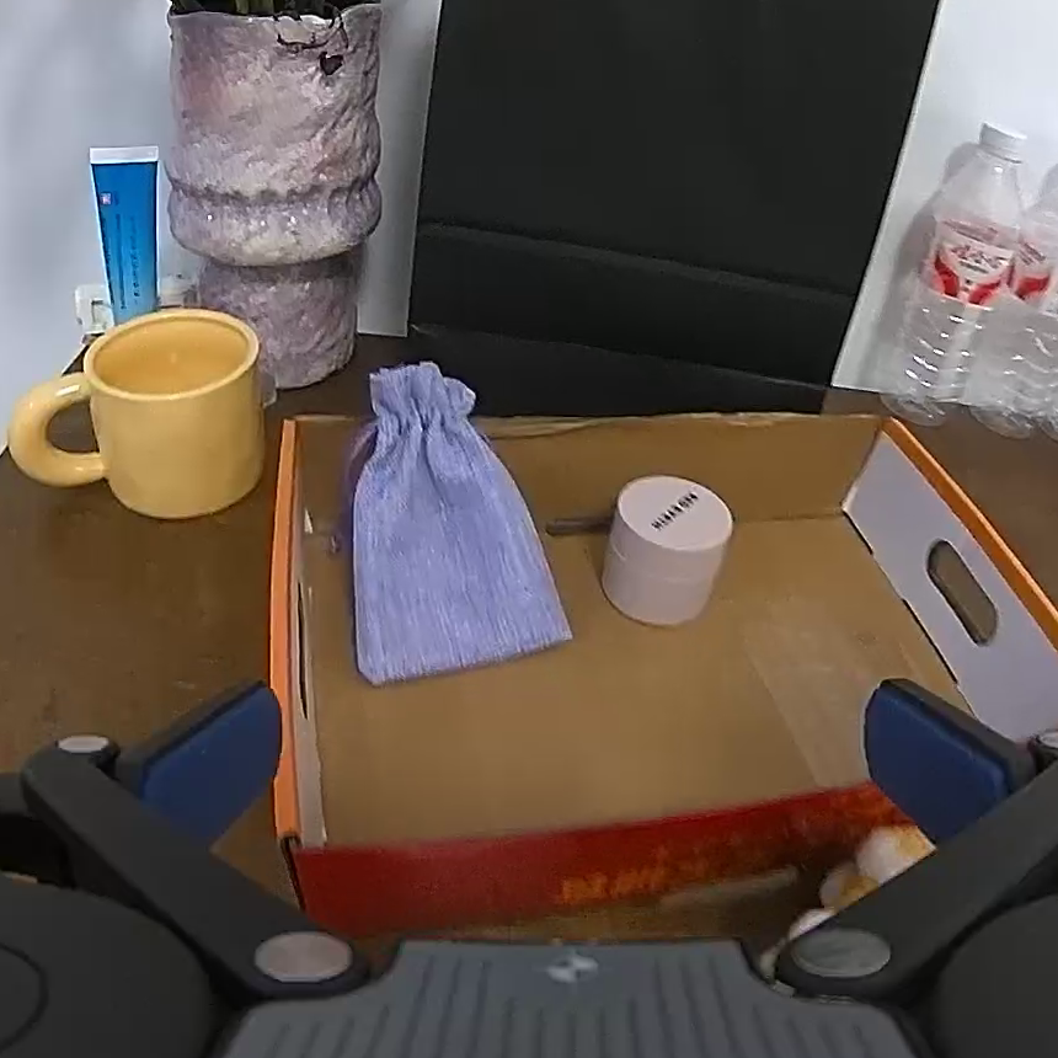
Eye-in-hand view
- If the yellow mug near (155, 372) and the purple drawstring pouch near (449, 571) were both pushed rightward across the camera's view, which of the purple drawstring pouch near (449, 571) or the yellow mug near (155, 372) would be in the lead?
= the purple drawstring pouch
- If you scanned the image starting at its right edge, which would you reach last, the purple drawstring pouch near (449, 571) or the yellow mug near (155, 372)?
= the yellow mug
